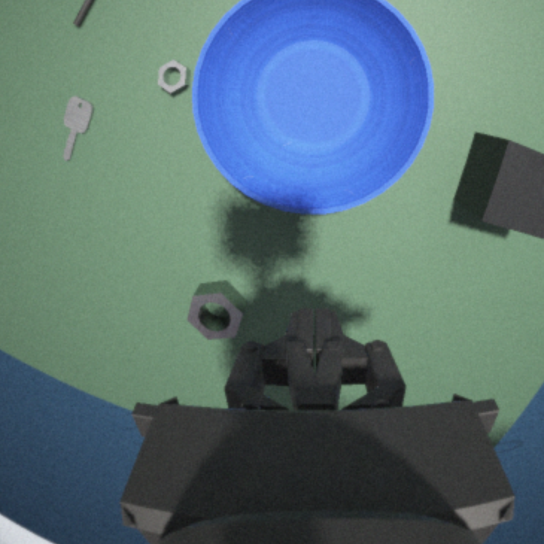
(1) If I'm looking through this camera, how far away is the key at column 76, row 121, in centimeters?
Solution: 24.1 cm
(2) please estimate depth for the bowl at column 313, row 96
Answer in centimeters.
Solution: 21.7 cm
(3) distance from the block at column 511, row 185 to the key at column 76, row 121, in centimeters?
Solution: 29.9 cm
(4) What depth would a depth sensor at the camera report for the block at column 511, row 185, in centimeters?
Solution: 18.1 cm
